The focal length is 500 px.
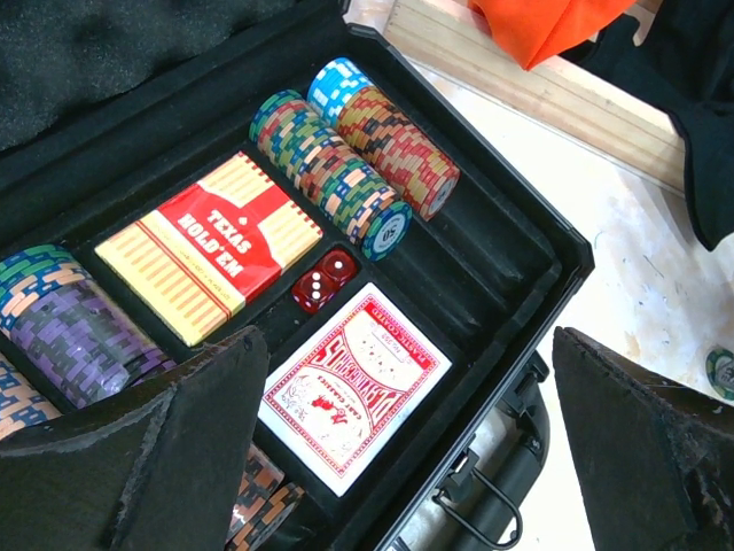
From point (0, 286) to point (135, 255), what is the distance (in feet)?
0.176

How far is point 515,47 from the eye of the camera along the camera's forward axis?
12.53 inches

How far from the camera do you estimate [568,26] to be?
0.291 meters

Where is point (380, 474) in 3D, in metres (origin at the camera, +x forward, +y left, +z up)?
(0.238, -0.007, -0.096)

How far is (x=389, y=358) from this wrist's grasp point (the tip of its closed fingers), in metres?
0.119

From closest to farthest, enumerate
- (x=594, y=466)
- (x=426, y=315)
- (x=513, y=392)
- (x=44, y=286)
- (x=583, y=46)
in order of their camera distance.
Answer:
(x=594, y=466)
(x=44, y=286)
(x=513, y=392)
(x=426, y=315)
(x=583, y=46)

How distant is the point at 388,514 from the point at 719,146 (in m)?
0.364

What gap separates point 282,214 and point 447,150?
0.114 m

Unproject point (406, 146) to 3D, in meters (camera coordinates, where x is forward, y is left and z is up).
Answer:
(0.293, -0.024, 0.077)

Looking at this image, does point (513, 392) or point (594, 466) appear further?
point (513, 392)

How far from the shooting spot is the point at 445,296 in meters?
0.306

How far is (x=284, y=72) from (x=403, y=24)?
4.76 inches

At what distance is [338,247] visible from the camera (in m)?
0.285

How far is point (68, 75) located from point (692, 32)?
19.37 inches

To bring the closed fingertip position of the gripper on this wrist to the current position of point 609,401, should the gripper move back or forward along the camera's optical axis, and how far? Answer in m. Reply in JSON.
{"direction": "back", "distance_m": 0.047}

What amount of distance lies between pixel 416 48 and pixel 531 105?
0.326 feet

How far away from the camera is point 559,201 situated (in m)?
0.373

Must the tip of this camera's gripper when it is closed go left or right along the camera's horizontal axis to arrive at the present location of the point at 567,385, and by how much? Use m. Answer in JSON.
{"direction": "right", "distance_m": 0.042}

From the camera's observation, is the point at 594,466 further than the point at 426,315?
No

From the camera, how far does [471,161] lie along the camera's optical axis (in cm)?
31.5

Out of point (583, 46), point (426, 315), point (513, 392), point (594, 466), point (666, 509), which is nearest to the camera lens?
point (666, 509)

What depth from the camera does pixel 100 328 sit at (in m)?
0.216

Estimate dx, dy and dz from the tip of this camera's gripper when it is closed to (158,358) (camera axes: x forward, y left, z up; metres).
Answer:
(0.075, 0.103, -0.017)

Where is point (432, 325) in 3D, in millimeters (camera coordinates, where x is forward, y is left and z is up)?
(279, -38, -28)

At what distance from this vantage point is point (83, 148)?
226mm

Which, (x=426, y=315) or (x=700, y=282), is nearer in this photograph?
(x=426, y=315)

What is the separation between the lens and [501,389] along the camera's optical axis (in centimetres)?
24.8
